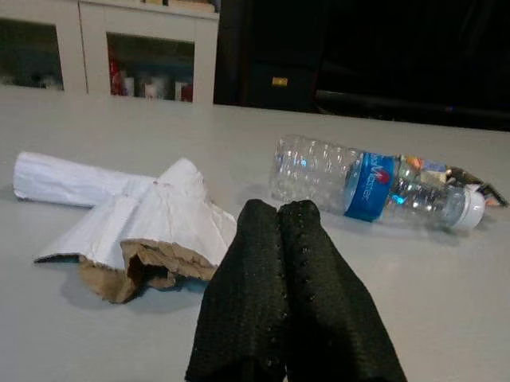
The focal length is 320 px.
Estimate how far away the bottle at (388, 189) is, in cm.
22.5
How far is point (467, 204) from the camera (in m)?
0.224
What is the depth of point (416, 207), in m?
0.245
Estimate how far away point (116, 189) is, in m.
0.202
